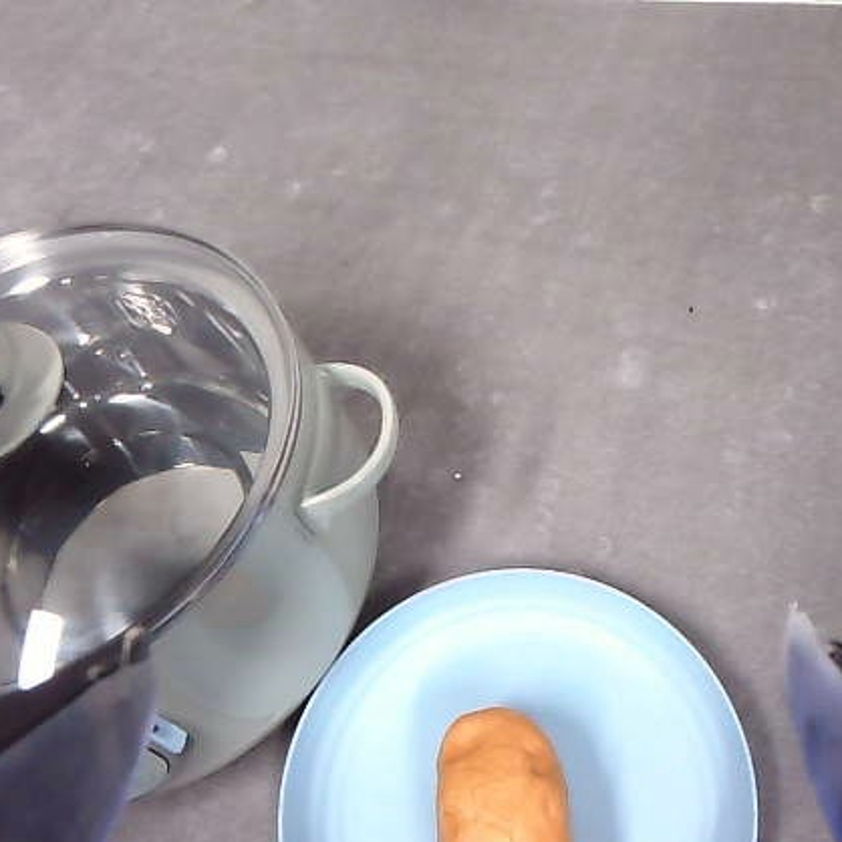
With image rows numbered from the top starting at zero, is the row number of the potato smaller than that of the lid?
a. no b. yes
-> a
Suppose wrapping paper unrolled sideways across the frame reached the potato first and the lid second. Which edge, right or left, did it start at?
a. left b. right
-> b
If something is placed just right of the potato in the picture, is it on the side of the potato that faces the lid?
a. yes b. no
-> b
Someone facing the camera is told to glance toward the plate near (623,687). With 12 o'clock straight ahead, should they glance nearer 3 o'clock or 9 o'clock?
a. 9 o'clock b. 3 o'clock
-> a
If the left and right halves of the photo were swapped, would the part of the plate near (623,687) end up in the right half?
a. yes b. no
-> b
